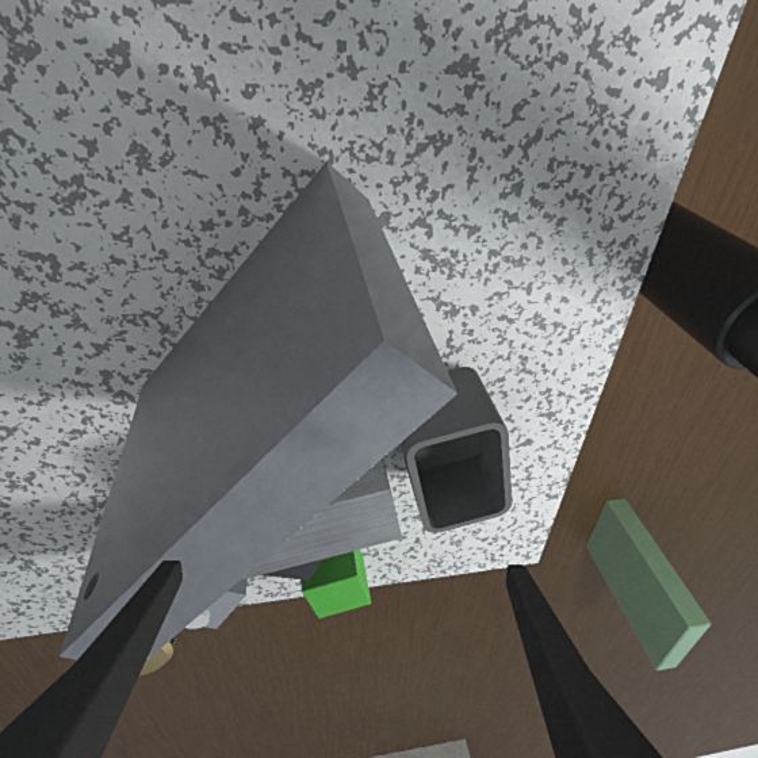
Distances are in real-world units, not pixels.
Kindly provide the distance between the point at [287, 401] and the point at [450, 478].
31.6 cm
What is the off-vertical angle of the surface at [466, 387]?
0 deg
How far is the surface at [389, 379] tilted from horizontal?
0 deg
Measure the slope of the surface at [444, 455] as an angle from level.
0 deg
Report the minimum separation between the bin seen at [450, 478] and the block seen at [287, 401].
12.0 cm
